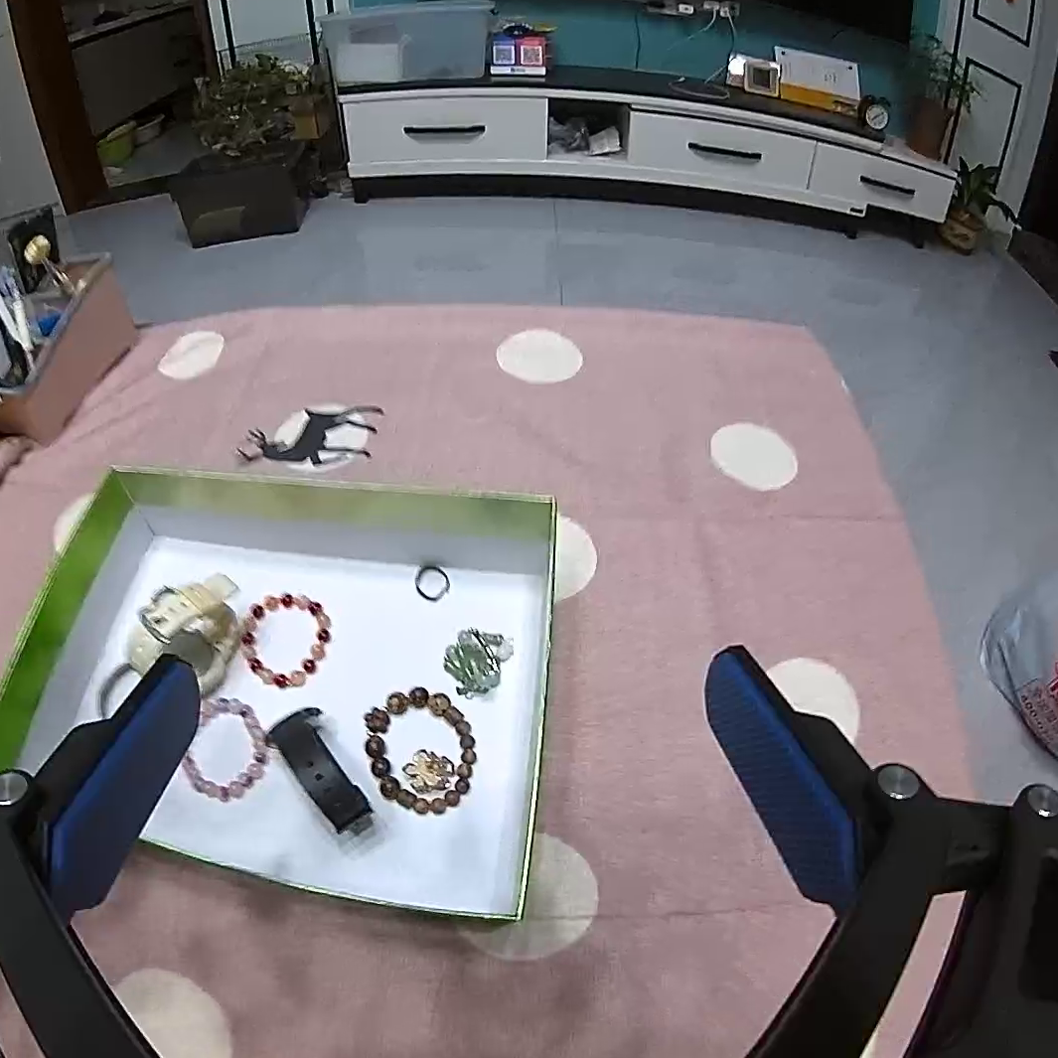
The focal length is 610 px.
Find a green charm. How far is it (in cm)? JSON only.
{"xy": [478, 654], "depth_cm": 33.2}
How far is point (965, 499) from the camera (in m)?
0.924
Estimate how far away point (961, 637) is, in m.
0.745
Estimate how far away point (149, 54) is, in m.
2.490
